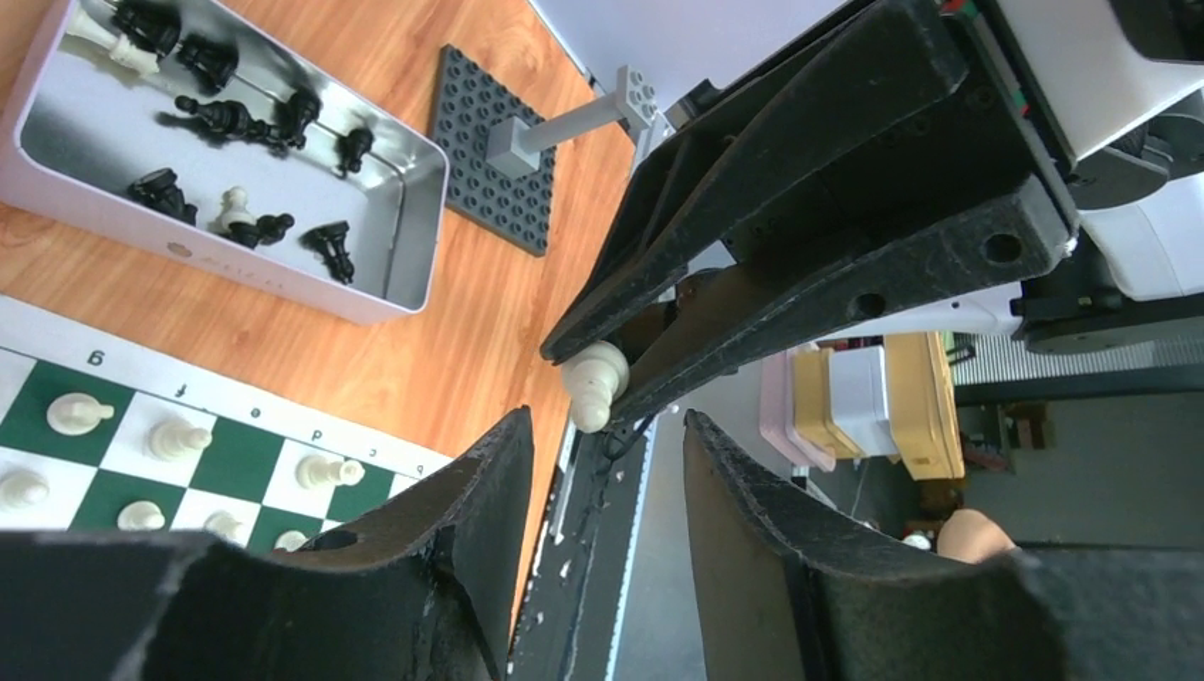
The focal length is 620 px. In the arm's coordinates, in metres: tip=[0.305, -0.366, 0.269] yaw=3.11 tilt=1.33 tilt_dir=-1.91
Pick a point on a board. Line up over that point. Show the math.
Board: pixel (64, 358)
Where the gripper would land: (201, 469)
Error right in the image ≈ -0.062 m
Error up in the image ≈ 0.043 m
Image right, in the arm's axes = (cos(yaw), sin(yaw)) = (cos(3.11), sin(3.11)) = (-1.000, 0.032)
Image up, in the arm's axes = (-sin(yaw), cos(yaw)) = (-0.032, -1.000)
Move = error right × image right + error up × image up = -0.062 × (-1.000, 0.032) + 0.043 × (-0.032, -1.000) = (0.061, -0.045) m
New position = tip + move = (0.305, -0.366) + (0.061, -0.045) = (0.366, -0.411) m
Length of the move = √(0.061² + (-0.045)²) = 0.076 m
Lined up before the move (within 0.02 m)? 0.076 ≥ 0.02, so no
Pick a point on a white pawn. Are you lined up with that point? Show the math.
White pawn: pixel (77, 412)
Where the gripper would land: (201, 469)
Error right in the image ≈ -0.055 m
Error up in the image ≈ 0.019 m
Image right, in the arm's axes = (cos(yaw), sin(yaw)) = (cos(3.11), sin(3.11)) = (-1.000, 0.032)
Image up, in the arm's axes = (-sin(yaw), cos(yaw)) = (-0.032, -1.000)
Move = error right × image right + error up × image up = -0.055 × (-1.000, 0.032) + 0.019 × (-0.032, -1.000) = (0.054, -0.021) m
New position = tip + move = (0.305, -0.366) + (0.054, -0.021) = (0.359, -0.387) m
Length of the move = √(0.054² + (-0.021)²) = 0.058 m
Lined up (within 0.02 m)? 0.058 ≥ 0.02, so no
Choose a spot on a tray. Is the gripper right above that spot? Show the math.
Tray: pixel (94, 128)
Where the gripper would land: (201, 469)
Error right in the image ≈ -0.075 m
Error up in the image ≈ 0.151 m
Image right, in the arm's axes = (cos(yaw), sin(yaw)) = (cos(3.11), sin(3.11)) = (-1.000, 0.032)
Image up, in the arm's axes = (-sin(yaw), cos(yaw)) = (-0.032, -1.000)
Move = error right × image right + error up × image up = -0.075 × (-1.000, 0.032) + 0.151 × (-0.032, -1.000) = (0.070, -0.153) m
New position = tip + move = (0.305, -0.366) + (0.070, -0.153) = (0.375, -0.519) m
Length of the move = √(0.070² + (-0.153)²) = 0.168 m
Lined up (within 0.02 m)? 0.168 ≥ 0.02, so no
